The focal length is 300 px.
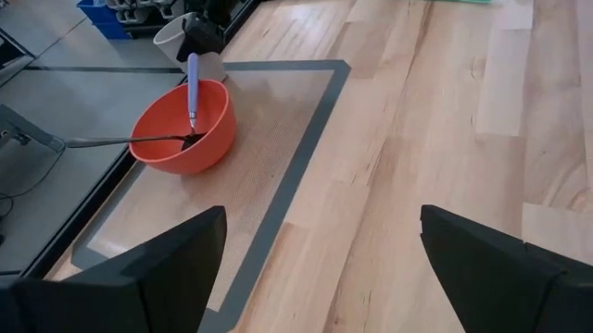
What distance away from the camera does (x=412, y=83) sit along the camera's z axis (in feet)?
1.330

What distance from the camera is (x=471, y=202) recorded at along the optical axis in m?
0.291

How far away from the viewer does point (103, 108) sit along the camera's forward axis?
7.769ft

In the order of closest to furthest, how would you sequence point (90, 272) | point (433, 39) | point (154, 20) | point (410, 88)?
point (90, 272)
point (410, 88)
point (433, 39)
point (154, 20)

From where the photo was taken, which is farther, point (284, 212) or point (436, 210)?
point (284, 212)

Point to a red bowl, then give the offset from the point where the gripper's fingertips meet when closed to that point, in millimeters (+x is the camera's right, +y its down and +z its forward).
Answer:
(182, 125), offset (-189, -87, 349)

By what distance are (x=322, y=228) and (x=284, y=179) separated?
0.084 m

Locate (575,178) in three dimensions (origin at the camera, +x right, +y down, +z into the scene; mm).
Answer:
(257, 9, 275)

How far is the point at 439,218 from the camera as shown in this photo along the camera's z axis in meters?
0.094

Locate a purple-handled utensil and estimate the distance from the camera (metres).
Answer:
(193, 86), 0.427 metres

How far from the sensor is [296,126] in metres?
0.423

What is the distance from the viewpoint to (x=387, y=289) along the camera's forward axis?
26.9 cm

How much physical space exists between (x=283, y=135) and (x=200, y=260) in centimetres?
34.5

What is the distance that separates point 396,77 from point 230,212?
0.293 m

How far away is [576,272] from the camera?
61mm

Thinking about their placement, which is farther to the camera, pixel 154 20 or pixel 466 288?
pixel 154 20

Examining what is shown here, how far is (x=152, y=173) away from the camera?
0.457m

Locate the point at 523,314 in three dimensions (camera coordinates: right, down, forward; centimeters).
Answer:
(4.9, 3.1, 6.4)

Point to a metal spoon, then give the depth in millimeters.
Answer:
(111,141), 389 millimeters

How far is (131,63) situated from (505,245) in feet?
10.680
